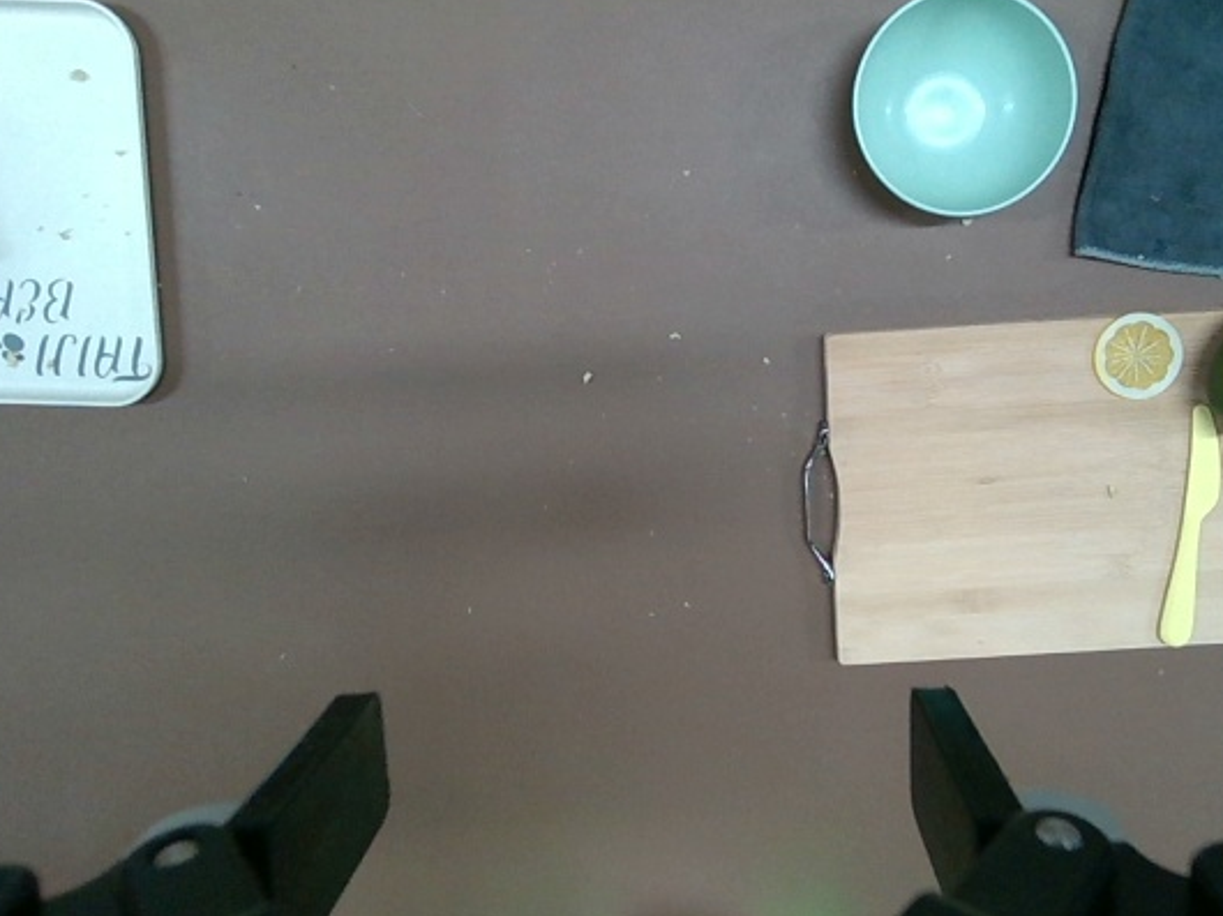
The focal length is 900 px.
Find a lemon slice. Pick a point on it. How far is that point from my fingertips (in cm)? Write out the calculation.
Where the fingertips would meet: at (649, 704), depth ≈ 16.4 cm
Lemon slice: at (1136, 354), depth ≈ 58.9 cm
Forward = object depth − fingertip depth = 58.9 − 16.4 = 42.5 cm
Right of the fingertips ≈ 29.4 cm
Down from the fingertips ≈ -7.7 cm
Distance = √(forward² + right² + down²) = √(42.5² + 29.4² + (-7.7)²) = 52.2 cm
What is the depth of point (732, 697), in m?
0.651
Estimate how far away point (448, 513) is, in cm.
62.9
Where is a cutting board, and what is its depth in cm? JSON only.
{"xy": [1009, 492], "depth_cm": 60.8}
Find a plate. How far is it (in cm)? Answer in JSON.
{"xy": [61, 238], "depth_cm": 59.6}
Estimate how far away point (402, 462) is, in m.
0.623
